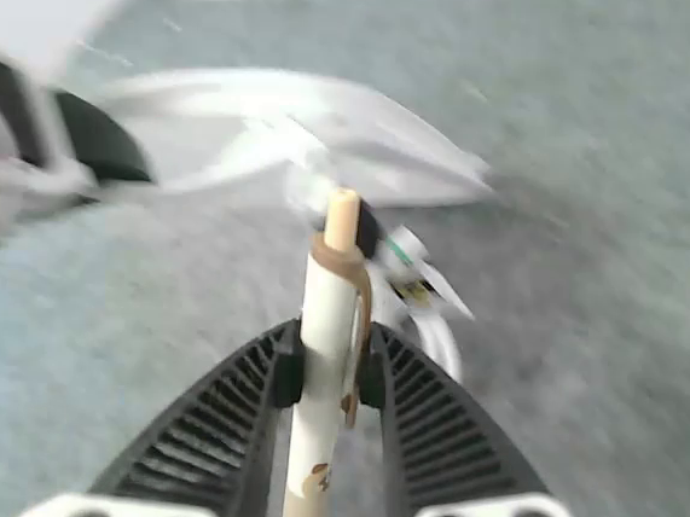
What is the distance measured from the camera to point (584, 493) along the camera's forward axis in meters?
0.243

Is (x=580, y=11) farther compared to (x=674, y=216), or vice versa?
(x=580, y=11)

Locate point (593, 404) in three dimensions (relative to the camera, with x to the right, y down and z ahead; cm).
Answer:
(12.0, 7.0, 25.9)

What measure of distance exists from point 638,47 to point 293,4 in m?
0.355

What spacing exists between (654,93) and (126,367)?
40.9 centimetres

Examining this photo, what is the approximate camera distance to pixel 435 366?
0.115m

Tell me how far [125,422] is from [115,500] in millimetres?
328

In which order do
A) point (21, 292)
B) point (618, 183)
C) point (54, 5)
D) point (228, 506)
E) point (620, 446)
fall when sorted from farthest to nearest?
point (54, 5) → point (21, 292) → point (618, 183) → point (620, 446) → point (228, 506)

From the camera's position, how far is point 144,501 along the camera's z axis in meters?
0.079

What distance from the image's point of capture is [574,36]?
1.324ft

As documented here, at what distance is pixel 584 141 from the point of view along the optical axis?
349 millimetres

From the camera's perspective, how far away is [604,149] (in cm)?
33.9

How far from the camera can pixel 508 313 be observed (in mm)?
300

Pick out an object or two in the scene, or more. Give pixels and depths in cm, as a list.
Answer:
- cream pen [334, 288]: 11.8 cm

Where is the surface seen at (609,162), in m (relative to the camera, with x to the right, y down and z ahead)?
(0.164, -0.059, 0.331)

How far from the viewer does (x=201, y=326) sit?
392mm

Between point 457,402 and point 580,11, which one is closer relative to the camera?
point 457,402
